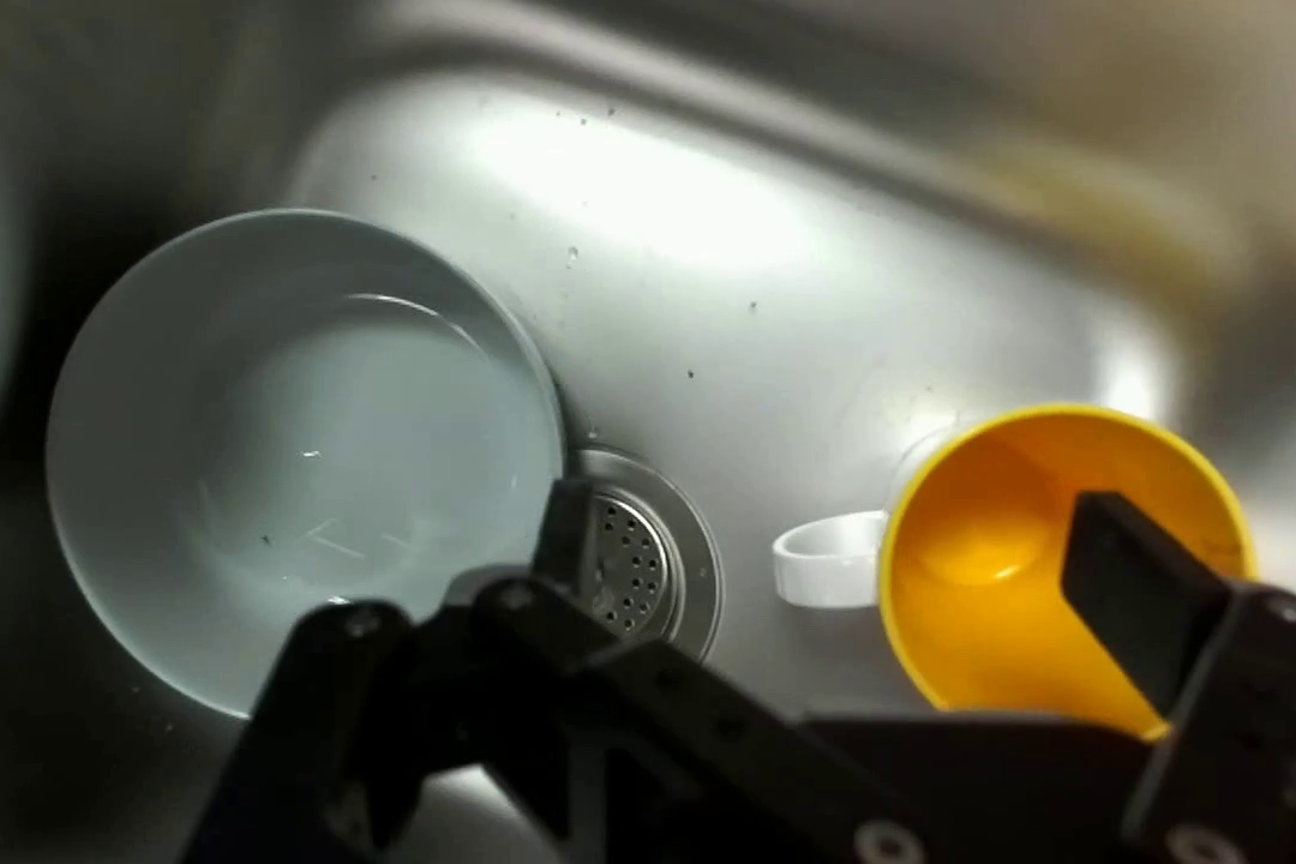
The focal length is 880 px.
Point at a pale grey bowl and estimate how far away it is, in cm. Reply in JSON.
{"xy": [306, 467], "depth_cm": 36.7}
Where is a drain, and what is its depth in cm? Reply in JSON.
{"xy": [635, 565], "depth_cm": 36.1}
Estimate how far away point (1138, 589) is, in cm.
13.5
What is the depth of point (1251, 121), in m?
0.259
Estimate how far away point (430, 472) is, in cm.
36.3
